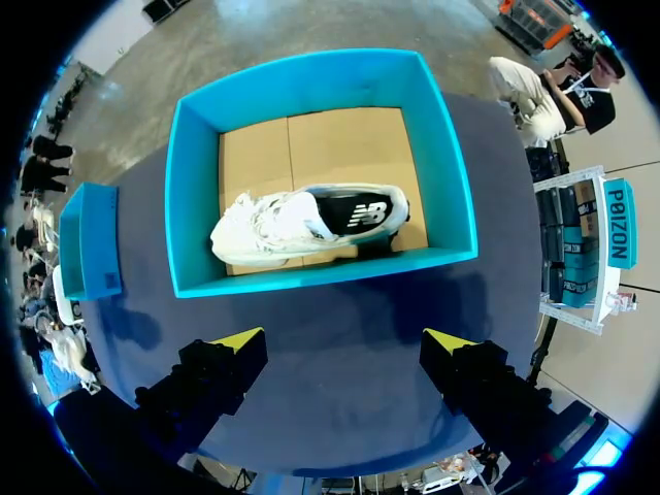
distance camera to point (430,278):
0.354 metres
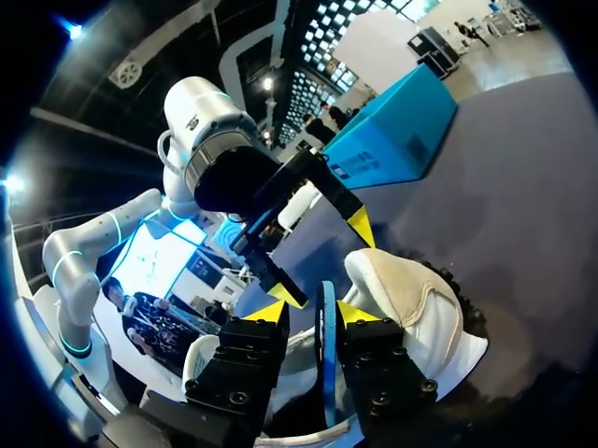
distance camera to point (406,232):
0.258 metres
